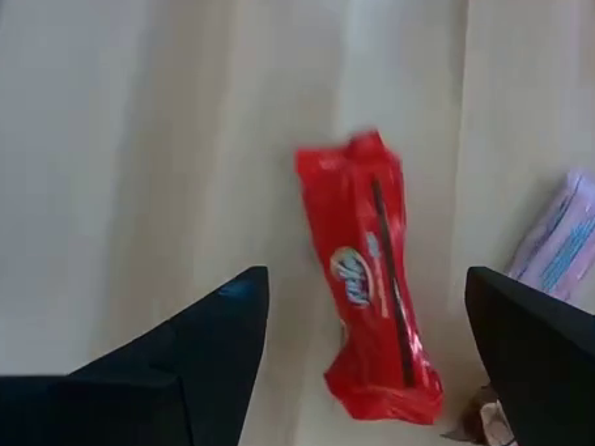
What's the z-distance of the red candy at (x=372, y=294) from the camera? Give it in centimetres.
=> 12 cm
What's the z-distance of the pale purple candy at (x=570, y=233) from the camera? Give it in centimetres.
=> 13 cm
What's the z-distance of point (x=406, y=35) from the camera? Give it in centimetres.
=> 15 cm
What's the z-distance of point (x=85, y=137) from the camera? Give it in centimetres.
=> 16 cm
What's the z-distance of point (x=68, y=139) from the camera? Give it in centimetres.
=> 16 cm
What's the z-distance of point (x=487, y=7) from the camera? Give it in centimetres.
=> 15 cm
